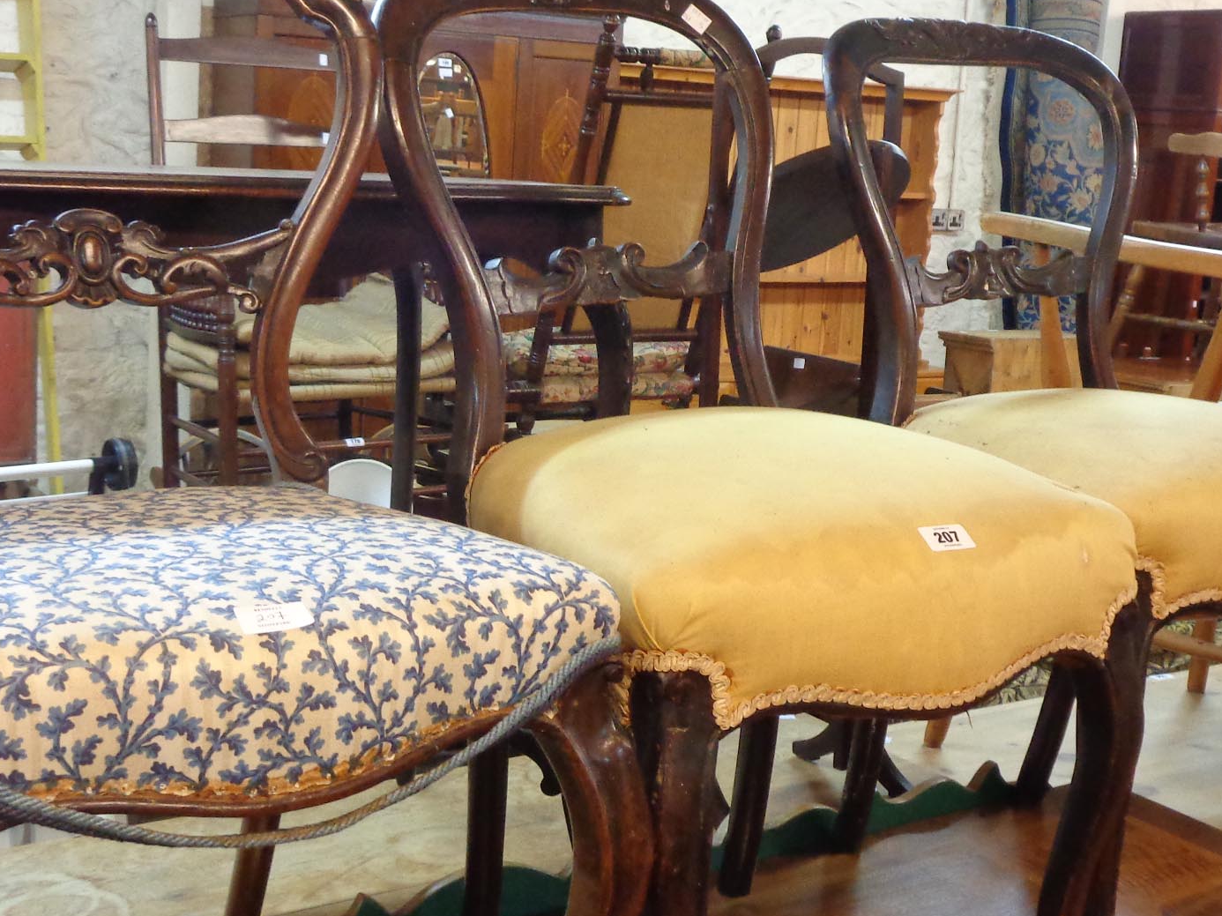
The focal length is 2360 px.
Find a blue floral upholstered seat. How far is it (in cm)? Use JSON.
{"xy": [179, 644], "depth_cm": 133.7}
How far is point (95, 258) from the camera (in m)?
1.63
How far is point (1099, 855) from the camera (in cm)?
177.4
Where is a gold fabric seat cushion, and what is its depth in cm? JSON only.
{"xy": [813, 552], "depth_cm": 155.0}
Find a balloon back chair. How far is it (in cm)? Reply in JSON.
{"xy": [769, 539], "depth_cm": 154.3}
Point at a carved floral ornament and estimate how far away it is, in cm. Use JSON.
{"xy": [95, 264], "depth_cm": 163.1}
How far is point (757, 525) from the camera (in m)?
1.55
